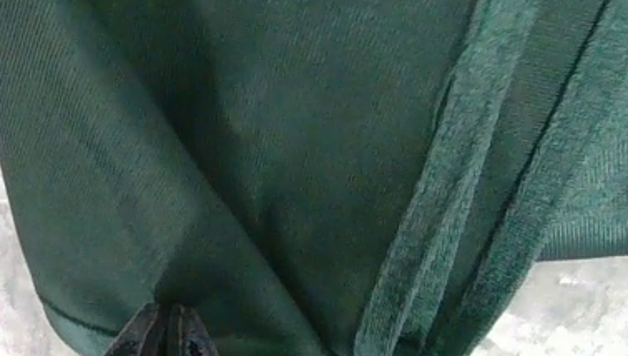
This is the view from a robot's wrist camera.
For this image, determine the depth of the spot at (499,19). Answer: 12.7 cm
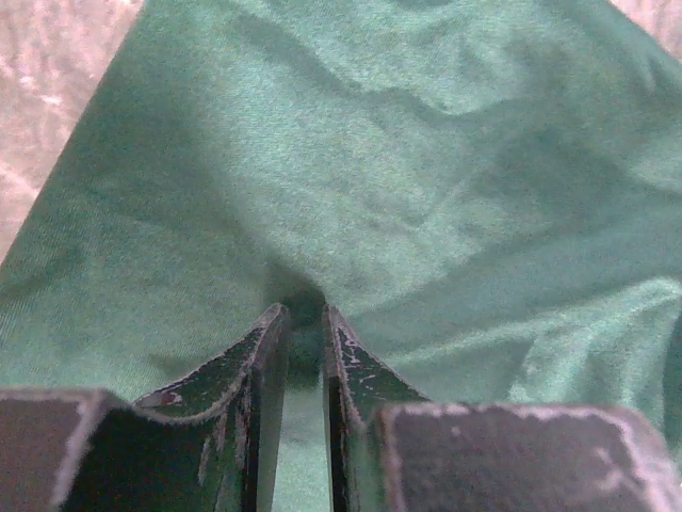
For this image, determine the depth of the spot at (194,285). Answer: 14.6 cm
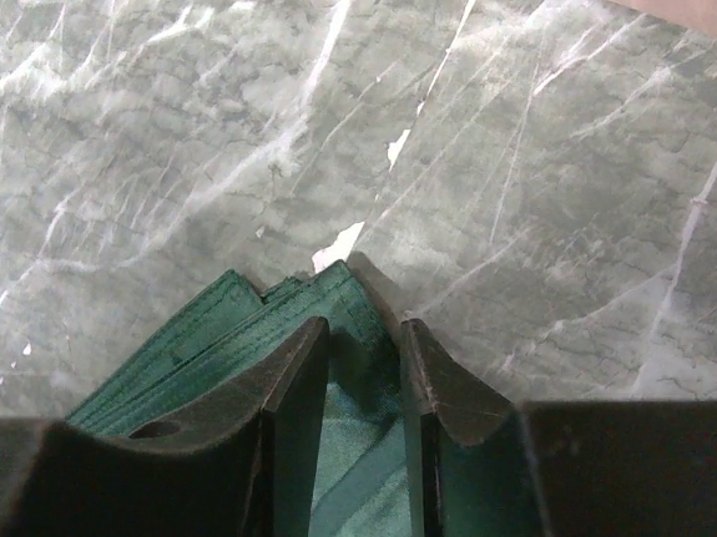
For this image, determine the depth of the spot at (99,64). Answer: 19.2 cm
